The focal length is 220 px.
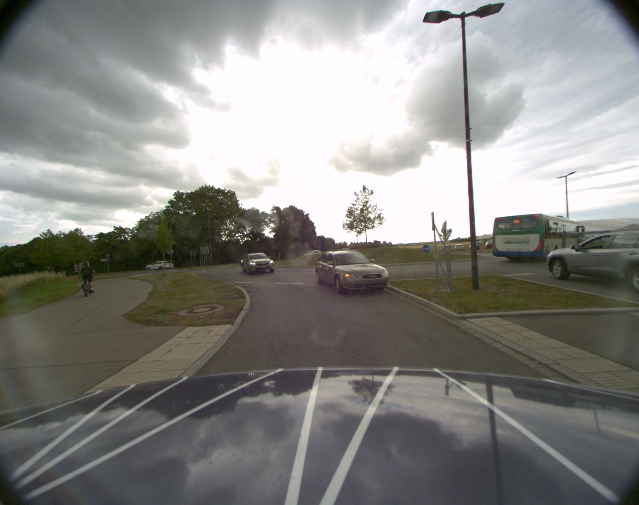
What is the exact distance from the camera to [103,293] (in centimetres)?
1211

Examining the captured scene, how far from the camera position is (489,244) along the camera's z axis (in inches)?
587

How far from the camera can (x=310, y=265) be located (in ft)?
66.2

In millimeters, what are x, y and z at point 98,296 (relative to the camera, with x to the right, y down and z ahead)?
(-10763, 2012, 10876)

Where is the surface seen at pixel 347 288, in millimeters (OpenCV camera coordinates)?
(882, 1080, 7287)

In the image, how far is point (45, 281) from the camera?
67.1 feet

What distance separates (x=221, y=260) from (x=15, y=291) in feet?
120

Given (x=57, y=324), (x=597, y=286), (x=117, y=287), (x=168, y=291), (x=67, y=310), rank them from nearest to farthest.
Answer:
(x=57, y=324)
(x=597, y=286)
(x=67, y=310)
(x=168, y=291)
(x=117, y=287)

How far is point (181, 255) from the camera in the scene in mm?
47143

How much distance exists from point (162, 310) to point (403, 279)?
31.1 ft

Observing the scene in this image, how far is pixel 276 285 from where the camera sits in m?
11.2

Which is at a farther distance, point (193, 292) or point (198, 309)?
point (193, 292)

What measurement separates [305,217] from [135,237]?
4148cm

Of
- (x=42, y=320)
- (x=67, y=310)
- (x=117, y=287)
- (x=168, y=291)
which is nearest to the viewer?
(x=42, y=320)

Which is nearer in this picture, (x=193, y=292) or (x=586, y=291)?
(x=586, y=291)

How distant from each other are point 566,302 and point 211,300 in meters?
10.1

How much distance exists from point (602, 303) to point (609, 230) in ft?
385

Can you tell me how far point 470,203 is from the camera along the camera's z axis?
6682 mm

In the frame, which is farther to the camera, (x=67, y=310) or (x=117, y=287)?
(x=117, y=287)

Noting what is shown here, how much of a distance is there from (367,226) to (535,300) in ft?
72.1

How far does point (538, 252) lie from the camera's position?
13.1m

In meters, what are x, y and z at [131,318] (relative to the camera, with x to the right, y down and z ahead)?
(-5.28, 1.76, 6.27)

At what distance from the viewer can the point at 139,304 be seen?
7999 mm
